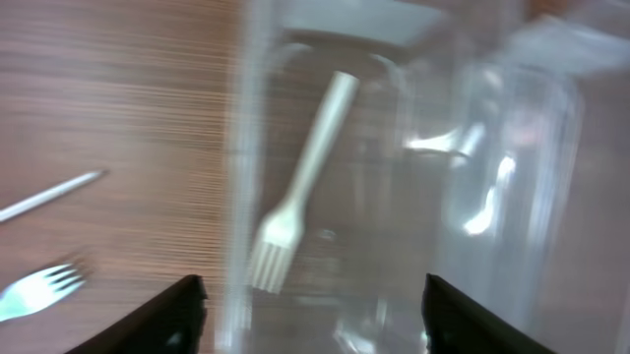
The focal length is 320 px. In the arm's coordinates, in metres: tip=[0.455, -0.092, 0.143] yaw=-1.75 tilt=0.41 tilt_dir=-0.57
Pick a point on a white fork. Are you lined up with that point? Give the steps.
White fork: pixel (281, 229)
Spot straight below the gripper: (282, 205)
Error right in the image: about -0.002 m
Error up in the image: about -0.019 m
Image right, in the arm's axes = (cos(yaw), sin(yaw)) = (cos(-1.75), sin(-1.75)) = (-0.178, -0.984)
Image up, in the arm's axes = (-sin(yaw), cos(yaw)) = (0.984, -0.178)
Move = error right * image right + error up * image up = -0.002 * (-0.178, -0.984) + (-0.019) * (0.984, -0.178) = (-0.018, 0.005) m
New position = tip + move = (0.455, -0.092) + (-0.018, 0.005) = (0.437, -0.087) m
Distance to move = sqrt((-0.018)^2 + 0.005^2) = 0.019 m
Lined up (within 0.02 m)? 0.019 < 0.02, so yes
